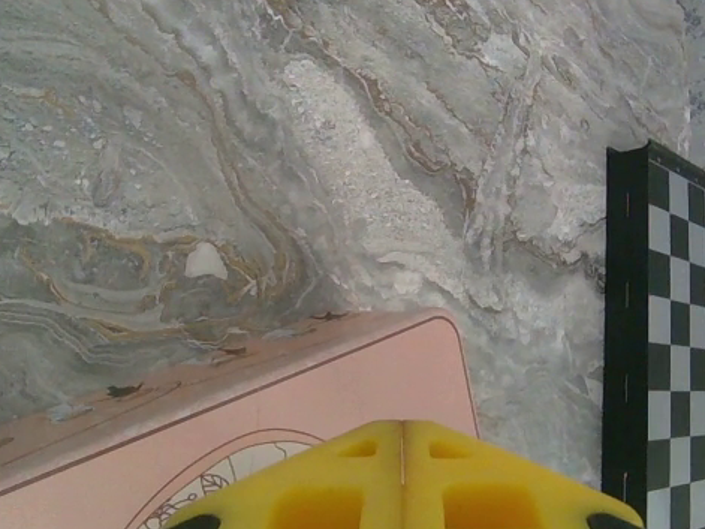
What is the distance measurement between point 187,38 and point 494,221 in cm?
24.8

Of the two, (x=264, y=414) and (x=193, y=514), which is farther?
(x=264, y=414)

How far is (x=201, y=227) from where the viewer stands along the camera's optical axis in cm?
29.1

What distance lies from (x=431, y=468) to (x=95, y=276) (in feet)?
0.734

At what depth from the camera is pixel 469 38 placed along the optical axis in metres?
0.420

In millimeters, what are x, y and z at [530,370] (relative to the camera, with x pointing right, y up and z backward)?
(137, -81, -450)

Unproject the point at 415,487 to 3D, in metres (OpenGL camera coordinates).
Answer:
(0.007, -0.026, -0.070)

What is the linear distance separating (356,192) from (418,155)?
6.0cm

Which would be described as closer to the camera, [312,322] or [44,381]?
[44,381]

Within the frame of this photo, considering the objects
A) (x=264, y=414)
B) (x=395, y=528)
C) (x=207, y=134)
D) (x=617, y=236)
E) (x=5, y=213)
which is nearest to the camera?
(x=395, y=528)

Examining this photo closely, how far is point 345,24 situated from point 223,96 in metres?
0.098

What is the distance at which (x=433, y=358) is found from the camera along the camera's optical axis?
0.265 meters

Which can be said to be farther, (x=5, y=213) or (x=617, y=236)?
(x=617, y=236)

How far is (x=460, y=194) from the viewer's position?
407mm

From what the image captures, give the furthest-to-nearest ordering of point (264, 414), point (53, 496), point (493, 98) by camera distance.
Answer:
point (493, 98), point (264, 414), point (53, 496)

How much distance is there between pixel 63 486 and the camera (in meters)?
0.174

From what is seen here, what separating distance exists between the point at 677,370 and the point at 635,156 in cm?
19.3

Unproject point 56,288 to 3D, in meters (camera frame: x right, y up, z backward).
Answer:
(-0.124, -0.010, -0.252)

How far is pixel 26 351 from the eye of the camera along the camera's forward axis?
0.245m

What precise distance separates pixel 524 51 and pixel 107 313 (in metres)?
0.372

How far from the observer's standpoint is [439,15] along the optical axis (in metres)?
0.401

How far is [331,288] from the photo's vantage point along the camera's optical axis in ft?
1.111

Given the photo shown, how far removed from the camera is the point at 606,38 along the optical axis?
1.793 feet
